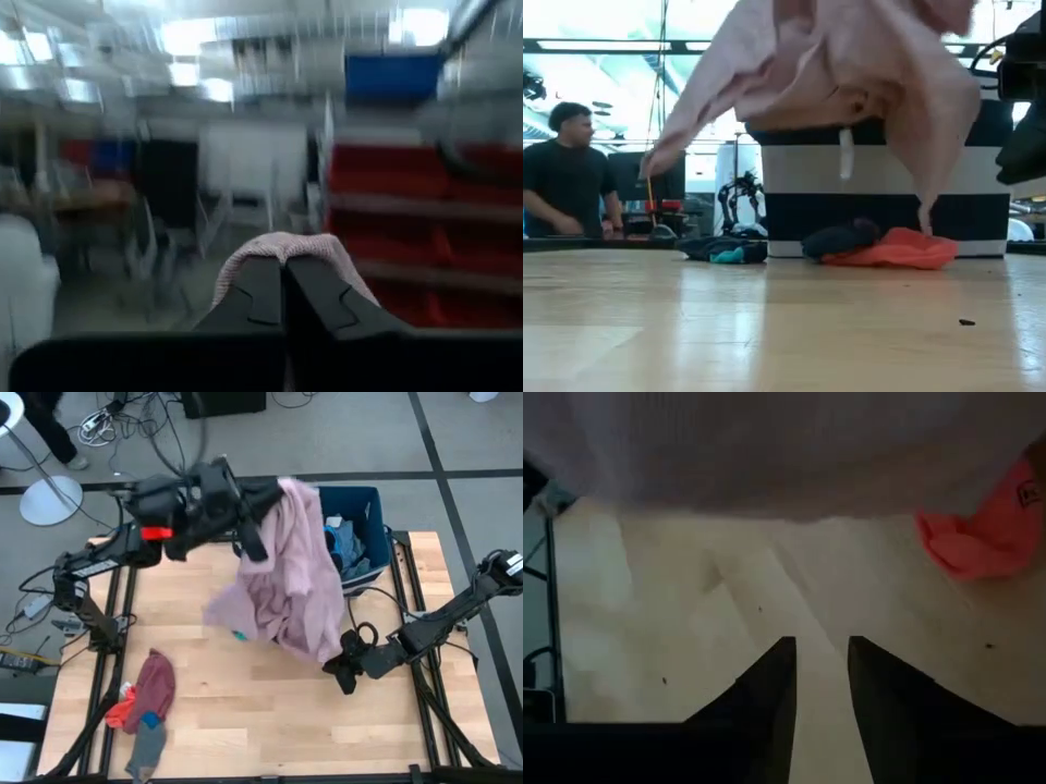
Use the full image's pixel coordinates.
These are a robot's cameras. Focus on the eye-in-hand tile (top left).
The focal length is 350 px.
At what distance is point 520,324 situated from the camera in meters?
1.699

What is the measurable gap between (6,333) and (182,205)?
1.581 meters

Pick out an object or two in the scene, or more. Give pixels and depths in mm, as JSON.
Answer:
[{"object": "pink garment", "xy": [283, 249], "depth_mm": 98}]

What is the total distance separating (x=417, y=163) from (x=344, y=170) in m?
0.375

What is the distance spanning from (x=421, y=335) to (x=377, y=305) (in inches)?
1.30

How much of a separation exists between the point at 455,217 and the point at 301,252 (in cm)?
193.4

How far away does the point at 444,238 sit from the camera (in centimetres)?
175.1

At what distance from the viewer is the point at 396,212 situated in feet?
5.898

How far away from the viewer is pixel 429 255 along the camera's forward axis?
172.6cm

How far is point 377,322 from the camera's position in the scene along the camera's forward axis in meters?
0.061

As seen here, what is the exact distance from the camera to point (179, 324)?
292.8 cm

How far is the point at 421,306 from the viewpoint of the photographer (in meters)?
1.810

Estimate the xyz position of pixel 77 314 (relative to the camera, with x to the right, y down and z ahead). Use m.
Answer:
(-1.561, 0.998, 2.914)

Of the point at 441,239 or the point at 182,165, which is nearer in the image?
the point at 441,239

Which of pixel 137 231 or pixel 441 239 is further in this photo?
pixel 137 231

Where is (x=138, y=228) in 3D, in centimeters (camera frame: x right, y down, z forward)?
(-111.4, 30.2, 316.9)

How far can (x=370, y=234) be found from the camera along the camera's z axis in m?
1.911
